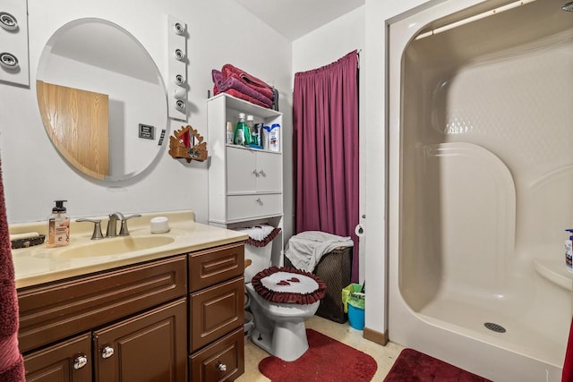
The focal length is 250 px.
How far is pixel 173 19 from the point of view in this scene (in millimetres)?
1527

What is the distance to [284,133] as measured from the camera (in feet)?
7.60

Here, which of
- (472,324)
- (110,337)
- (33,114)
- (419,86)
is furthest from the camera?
(419,86)

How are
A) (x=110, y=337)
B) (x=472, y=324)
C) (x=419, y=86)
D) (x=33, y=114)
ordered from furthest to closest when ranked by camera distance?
(x=419, y=86) > (x=472, y=324) > (x=33, y=114) > (x=110, y=337)

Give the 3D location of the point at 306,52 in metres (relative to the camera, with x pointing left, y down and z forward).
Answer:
(-0.19, -1.28, 2.35)

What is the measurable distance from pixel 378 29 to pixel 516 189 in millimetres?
1412

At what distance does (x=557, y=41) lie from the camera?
157 cm

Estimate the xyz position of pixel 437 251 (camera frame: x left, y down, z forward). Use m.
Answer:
(-1.17, 0.47, 1.98)

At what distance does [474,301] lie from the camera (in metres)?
1.79

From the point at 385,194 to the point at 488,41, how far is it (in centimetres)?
125

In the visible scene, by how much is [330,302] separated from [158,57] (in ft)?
6.53

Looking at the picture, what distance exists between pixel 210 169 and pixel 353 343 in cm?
147

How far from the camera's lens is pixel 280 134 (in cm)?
204

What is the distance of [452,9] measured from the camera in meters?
1.38

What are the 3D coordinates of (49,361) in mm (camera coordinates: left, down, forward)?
(680, 491, 731)

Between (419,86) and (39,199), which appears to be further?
(419,86)

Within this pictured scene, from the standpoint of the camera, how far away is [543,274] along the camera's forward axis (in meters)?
1.55

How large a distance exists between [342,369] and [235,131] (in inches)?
63.9

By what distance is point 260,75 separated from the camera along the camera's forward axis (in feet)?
7.00

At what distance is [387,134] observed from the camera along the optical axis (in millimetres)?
1608

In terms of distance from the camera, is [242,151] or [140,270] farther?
[242,151]

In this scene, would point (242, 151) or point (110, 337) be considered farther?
point (242, 151)

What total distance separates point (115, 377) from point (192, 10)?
1.98 metres
